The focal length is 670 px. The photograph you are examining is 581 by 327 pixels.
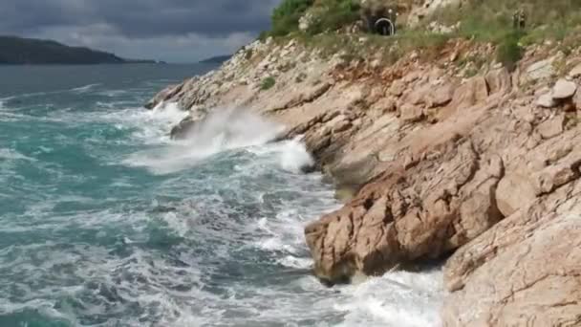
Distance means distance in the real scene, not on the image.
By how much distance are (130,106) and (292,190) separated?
4028 centimetres

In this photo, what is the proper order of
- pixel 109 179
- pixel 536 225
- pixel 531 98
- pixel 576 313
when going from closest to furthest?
1. pixel 576 313
2. pixel 536 225
3. pixel 531 98
4. pixel 109 179

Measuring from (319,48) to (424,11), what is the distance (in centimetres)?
689

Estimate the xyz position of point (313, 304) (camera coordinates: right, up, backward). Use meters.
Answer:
(0.54, -3.23, -15.34)

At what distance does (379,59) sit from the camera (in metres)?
32.2

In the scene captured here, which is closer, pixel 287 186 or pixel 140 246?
pixel 140 246

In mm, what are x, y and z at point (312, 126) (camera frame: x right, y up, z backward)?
(1020, 1671, -30438)

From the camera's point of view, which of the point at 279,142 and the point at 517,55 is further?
the point at 279,142

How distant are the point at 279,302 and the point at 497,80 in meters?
12.1

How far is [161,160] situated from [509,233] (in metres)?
23.3

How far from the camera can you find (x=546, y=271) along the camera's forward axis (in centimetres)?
1142

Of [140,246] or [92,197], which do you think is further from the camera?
[92,197]

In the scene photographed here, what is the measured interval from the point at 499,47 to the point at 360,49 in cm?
1081

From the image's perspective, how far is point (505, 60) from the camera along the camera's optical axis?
930 inches

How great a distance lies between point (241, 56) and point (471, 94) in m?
25.5

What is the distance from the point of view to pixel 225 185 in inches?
1061

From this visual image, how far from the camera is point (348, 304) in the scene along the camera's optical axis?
49.4ft

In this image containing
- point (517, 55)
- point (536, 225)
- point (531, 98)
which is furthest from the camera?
point (517, 55)

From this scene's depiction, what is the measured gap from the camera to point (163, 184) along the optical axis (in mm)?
28406

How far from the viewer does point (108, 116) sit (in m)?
54.6

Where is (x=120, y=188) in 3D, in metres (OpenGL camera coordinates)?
(-7.12, -1.06, -28.11)

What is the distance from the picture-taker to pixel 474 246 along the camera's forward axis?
558 inches

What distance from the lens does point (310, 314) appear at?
14852 mm
